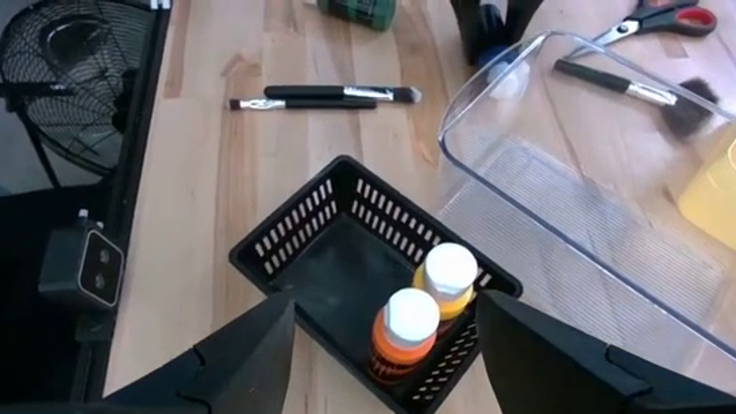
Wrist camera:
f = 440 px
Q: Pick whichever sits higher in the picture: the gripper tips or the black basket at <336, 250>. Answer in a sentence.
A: In the picture, the black basket at <336, 250> appears higher than the gripper tips.
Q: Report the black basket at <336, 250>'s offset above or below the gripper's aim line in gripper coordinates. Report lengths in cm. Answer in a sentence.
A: Go 7.0 centimetres down.
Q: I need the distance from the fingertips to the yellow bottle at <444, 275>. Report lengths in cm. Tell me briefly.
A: Approximately 12.0 centimetres.
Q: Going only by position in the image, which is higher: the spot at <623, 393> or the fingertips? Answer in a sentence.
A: In the image, the fingertips appear higher than the spot at <623, 393>.
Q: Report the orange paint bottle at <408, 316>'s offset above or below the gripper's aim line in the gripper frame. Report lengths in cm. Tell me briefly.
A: 5.4 centimetres down in the tool frame.
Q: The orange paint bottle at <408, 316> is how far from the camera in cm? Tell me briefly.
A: Estimated at 21.4 centimetres.
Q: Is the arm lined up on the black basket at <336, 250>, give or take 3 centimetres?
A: no
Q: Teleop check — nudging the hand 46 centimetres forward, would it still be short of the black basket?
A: no
